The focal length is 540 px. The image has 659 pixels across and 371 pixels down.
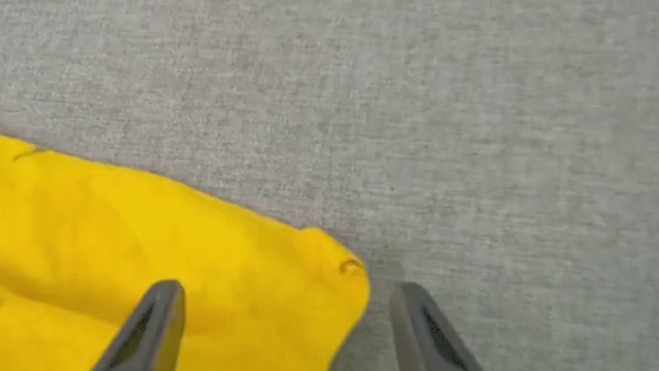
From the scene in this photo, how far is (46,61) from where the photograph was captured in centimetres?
16.3

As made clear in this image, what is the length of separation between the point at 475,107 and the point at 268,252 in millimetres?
64

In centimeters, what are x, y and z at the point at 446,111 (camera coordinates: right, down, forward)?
(2.9, -1.8, 14.2)

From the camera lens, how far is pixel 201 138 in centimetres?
14.7

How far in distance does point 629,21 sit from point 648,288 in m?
0.069

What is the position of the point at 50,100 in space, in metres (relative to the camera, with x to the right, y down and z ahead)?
(-0.083, -0.025, 0.157)

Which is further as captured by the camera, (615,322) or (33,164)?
(33,164)

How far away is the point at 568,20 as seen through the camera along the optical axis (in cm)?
14.8

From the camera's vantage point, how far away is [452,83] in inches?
5.70

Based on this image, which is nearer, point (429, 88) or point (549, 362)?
point (549, 362)

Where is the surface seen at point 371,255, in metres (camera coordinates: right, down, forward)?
(0.010, 0.017, 0.131)

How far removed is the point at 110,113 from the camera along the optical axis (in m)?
0.153

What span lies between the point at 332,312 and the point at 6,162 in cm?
10.0

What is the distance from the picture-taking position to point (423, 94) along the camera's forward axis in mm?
144

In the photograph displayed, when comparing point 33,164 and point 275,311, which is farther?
point 33,164

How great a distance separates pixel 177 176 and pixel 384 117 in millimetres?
57

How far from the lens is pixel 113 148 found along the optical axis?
14.9 centimetres

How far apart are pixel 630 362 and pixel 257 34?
0.406 feet

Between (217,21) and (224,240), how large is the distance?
7.0cm

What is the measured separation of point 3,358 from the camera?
12.1 centimetres

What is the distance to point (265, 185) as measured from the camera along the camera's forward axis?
0.140 metres
